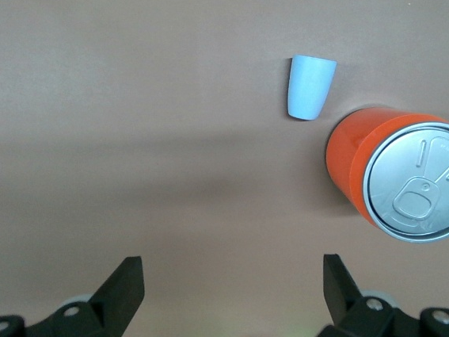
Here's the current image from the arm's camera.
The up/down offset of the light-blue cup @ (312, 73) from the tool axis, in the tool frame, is 145 millimeters up.
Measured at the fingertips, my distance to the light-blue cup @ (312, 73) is 425 millimeters.
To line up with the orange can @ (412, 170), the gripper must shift right.
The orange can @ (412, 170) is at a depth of 434 millimeters.
